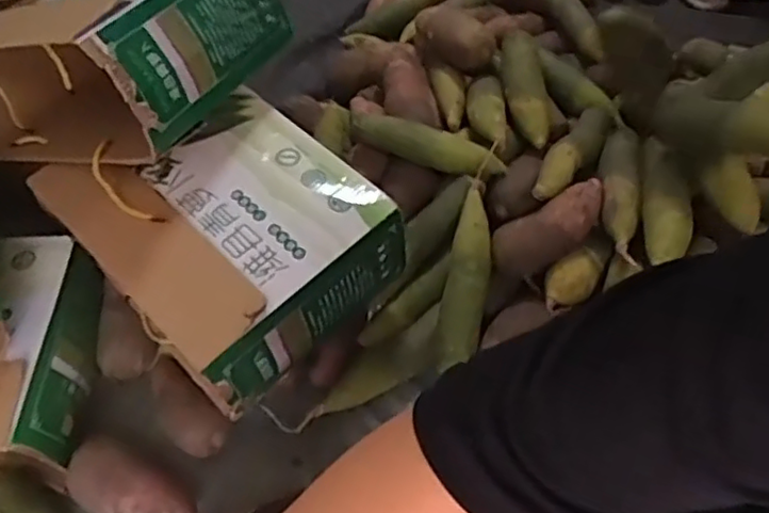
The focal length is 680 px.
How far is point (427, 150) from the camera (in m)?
0.910
